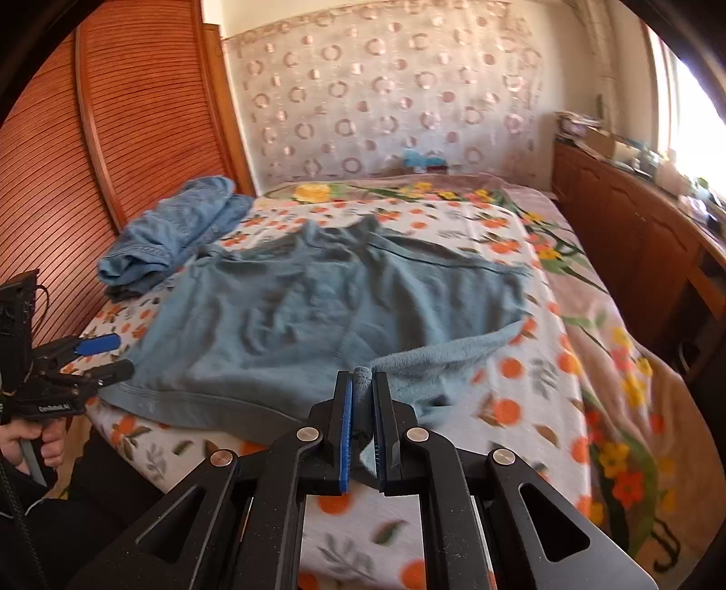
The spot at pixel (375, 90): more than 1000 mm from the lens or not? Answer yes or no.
Yes.
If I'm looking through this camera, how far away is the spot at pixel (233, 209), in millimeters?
451 mm from the camera.
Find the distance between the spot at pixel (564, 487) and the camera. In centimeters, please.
About 11.8 cm from the camera.
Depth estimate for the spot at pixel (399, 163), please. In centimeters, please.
Roughly 195.2 cm.
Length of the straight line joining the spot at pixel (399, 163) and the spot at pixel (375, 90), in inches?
Roughly 24.5 in in a straight line.
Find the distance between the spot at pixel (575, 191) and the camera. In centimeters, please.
Close to 132.1 cm.
